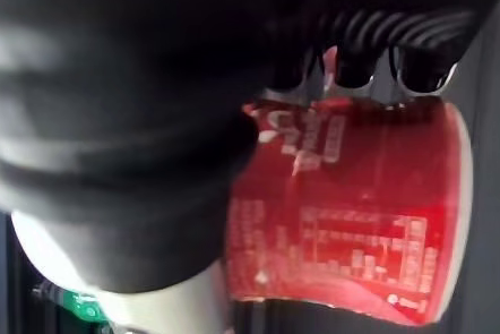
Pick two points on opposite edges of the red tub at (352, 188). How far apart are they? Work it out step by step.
Actual size: about 6.3 cm
Endpoints: (335, 307), (366, 100)
Size in the image = sqrt((366 - 335)^2 + (307 - 100)^2) = 209 px
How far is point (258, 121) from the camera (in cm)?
9.8
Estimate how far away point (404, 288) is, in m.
0.09
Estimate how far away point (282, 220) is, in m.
0.09
